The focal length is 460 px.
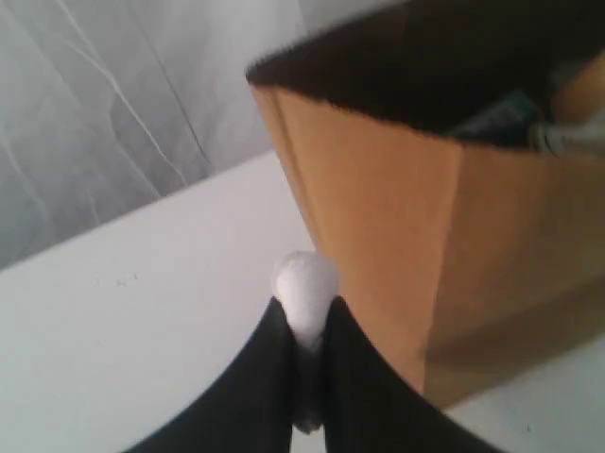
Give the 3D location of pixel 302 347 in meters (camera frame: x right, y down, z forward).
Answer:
(0.000, 0.030, 0.096)

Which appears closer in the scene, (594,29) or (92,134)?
(594,29)

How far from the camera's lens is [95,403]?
0.406m

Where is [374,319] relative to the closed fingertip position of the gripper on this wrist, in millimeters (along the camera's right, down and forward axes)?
(42, 36, 157)

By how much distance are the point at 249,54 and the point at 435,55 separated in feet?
1.150

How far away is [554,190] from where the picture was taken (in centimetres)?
16.2

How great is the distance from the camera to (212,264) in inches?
18.45

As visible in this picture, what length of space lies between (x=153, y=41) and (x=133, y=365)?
1.085ft

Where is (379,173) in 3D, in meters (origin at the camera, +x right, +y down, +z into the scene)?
(0.031, -0.013, 0.186)

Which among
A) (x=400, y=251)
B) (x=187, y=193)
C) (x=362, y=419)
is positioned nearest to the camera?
(x=362, y=419)

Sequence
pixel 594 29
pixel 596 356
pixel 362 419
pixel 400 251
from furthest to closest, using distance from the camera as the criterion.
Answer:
pixel 596 356 > pixel 594 29 > pixel 400 251 > pixel 362 419

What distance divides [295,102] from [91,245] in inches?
15.68

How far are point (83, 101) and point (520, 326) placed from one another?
0.476 meters

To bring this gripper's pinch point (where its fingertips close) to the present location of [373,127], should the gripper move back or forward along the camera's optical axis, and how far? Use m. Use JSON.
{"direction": "forward", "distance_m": 0.050}

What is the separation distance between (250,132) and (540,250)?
0.492 m

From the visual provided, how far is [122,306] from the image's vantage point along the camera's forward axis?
1.500ft

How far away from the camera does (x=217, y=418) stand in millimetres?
67

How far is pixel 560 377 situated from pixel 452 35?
28.3 centimetres

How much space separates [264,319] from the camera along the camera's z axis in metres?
0.103

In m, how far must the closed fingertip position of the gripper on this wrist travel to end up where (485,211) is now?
0.088

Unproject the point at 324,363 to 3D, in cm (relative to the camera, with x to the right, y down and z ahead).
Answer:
(0.4, 2.9, 8.4)

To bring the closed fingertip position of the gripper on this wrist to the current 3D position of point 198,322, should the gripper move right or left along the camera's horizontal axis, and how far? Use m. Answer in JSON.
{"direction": "left", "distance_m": 0.097}

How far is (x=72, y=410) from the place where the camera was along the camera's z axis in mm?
406

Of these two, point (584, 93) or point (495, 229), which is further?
point (584, 93)

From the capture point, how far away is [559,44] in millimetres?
295

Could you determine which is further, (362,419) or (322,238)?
(322,238)

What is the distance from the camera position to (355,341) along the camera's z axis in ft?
0.302
